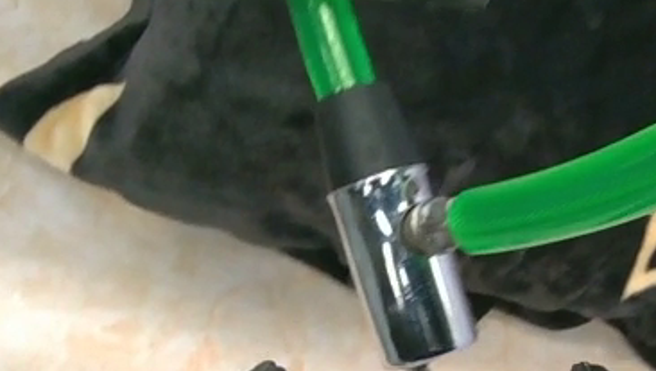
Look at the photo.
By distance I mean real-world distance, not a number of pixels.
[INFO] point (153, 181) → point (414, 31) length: 16.6 cm
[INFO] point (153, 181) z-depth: 44.1 cm
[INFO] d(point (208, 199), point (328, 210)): 6.5 cm
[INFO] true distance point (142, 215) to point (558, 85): 25.6 cm
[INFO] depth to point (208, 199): 43.8 cm
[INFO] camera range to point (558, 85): 38.2 cm
